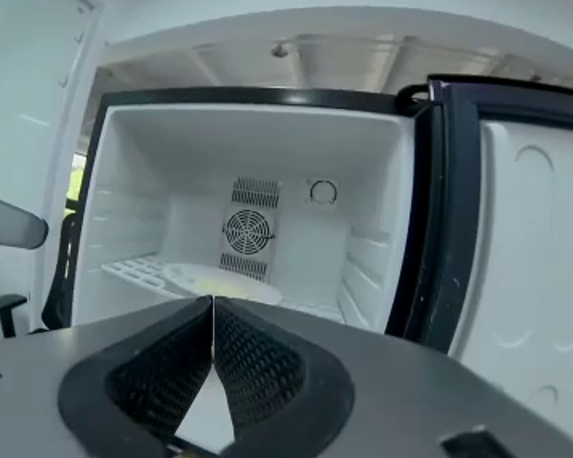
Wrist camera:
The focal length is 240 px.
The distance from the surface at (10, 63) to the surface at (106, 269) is 1.427 m.
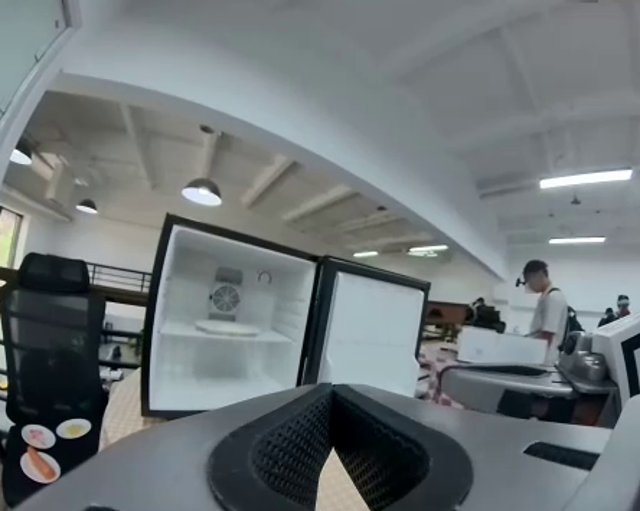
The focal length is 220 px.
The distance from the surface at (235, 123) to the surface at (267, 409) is 1.639 m.
